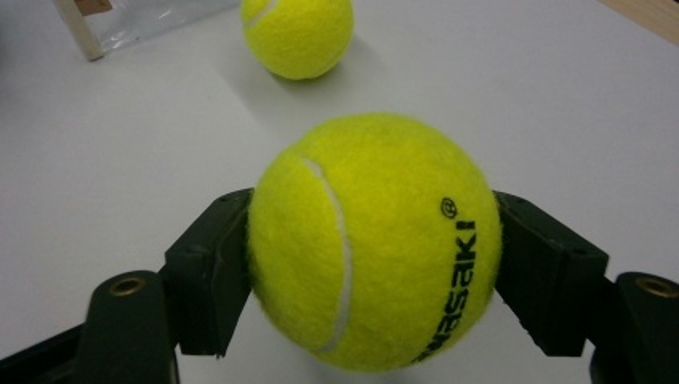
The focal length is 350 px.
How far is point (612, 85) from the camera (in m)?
0.235
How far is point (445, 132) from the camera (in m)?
0.213
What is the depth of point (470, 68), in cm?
23.9
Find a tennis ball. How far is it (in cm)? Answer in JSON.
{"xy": [373, 213], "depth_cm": 6.8}
